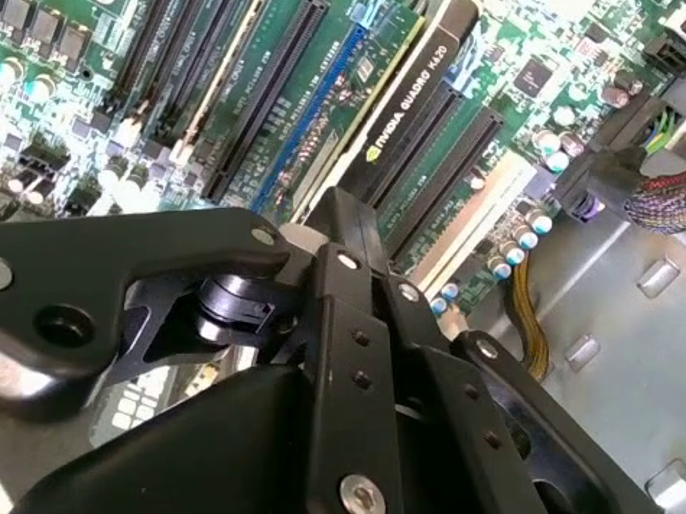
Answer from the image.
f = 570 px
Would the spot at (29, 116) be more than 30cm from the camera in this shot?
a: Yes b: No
b

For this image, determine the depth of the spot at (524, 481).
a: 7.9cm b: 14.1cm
a

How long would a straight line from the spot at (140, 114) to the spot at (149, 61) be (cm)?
2.0cm.

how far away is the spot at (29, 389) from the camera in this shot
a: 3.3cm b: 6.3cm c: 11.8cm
b

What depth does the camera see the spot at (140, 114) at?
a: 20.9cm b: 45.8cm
a

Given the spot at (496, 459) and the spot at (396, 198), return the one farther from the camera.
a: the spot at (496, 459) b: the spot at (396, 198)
b

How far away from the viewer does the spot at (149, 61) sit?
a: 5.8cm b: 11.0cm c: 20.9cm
c

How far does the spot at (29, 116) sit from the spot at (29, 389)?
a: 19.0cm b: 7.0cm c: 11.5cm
a

